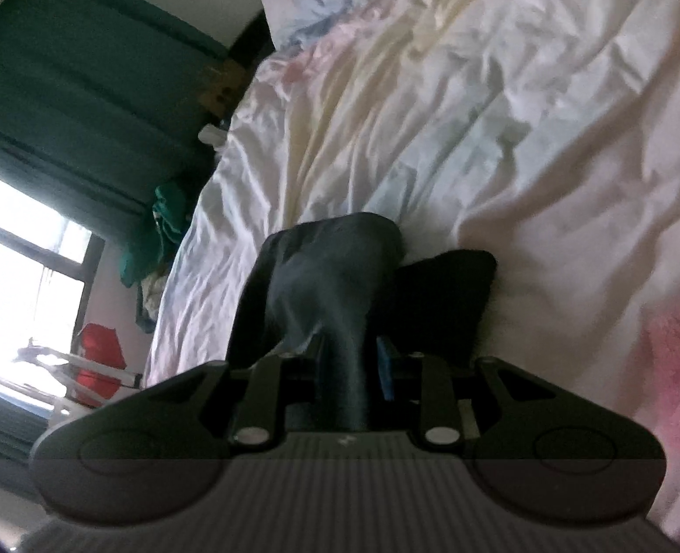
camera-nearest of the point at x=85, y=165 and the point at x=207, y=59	The point at x=85, y=165
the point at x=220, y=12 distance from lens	125cm
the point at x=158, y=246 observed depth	145cm
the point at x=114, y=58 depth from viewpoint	125cm
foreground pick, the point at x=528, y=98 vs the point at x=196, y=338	The point at x=528, y=98
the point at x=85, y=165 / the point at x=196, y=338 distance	159cm
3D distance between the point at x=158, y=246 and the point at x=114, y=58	121cm
